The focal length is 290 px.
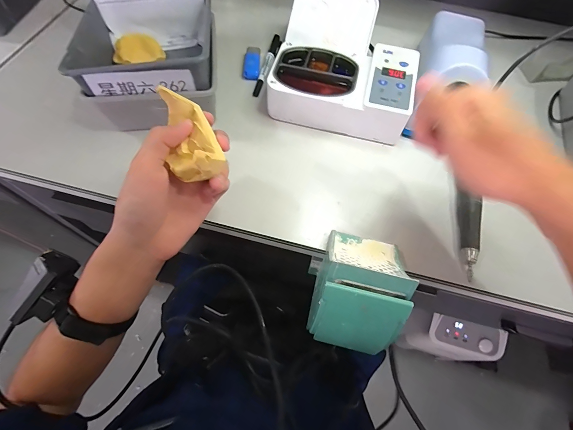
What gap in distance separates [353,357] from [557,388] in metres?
0.866

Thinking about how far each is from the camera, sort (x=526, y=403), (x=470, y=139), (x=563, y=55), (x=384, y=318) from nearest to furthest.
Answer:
(x=470, y=139), (x=384, y=318), (x=563, y=55), (x=526, y=403)

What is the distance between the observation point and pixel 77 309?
0.916ft

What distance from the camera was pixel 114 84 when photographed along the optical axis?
0.320 meters

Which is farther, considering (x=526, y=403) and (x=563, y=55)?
(x=526, y=403)

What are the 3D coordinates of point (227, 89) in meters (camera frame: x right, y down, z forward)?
(-0.087, -0.187, 0.425)

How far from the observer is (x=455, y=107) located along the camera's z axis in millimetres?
211

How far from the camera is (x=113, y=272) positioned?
264 millimetres

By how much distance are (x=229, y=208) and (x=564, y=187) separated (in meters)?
0.290

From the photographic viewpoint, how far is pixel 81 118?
0.399 metres

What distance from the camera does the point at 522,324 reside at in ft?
1.408

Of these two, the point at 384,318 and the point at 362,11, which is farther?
the point at 362,11

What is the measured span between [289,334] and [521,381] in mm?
1045

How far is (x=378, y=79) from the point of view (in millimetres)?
362

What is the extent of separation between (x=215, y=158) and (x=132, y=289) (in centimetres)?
15.5

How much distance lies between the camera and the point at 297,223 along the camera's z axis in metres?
0.340

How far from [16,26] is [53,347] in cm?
51.6

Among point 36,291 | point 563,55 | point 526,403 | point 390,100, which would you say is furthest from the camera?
point 526,403

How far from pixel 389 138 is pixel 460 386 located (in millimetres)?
1119

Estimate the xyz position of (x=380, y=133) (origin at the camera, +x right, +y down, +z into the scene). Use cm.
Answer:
(13.0, -11.2, 39.0)

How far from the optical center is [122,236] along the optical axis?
0.812 ft

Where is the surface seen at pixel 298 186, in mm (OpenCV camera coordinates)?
(16, -36, 362)

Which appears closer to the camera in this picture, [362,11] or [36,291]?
[36,291]
